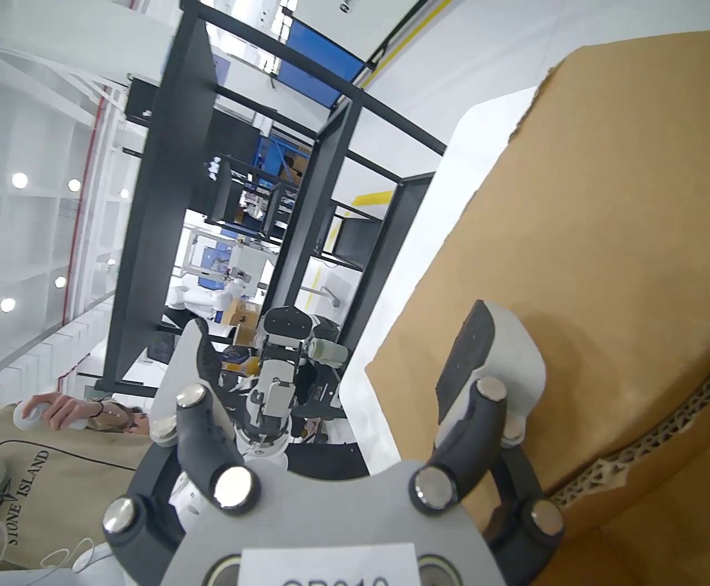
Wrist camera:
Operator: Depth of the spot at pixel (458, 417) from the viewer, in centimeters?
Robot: About 7.6 cm
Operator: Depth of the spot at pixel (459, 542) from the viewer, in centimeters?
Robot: About 5.2 cm
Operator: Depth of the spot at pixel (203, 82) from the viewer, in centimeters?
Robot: About 56.1 cm
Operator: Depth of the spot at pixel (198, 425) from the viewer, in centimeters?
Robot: About 7.4 cm
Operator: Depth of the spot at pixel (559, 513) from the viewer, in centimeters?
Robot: About 6.5 cm
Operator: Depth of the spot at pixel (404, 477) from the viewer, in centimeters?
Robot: About 6.2 cm
